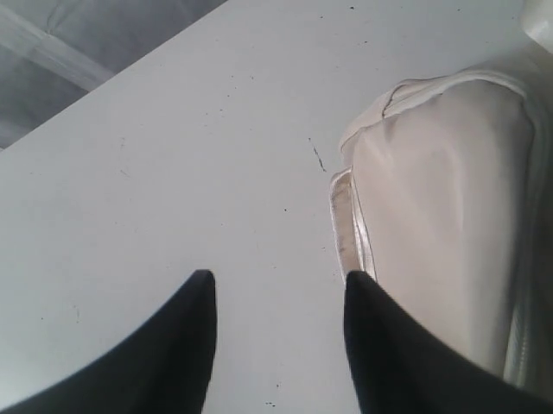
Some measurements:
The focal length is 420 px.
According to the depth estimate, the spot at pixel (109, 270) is 48 centimeters from the camera.
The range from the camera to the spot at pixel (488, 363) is 23 centimeters.
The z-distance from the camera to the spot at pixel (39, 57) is 56 centimeters.
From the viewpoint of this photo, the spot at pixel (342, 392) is 33 centimeters away.
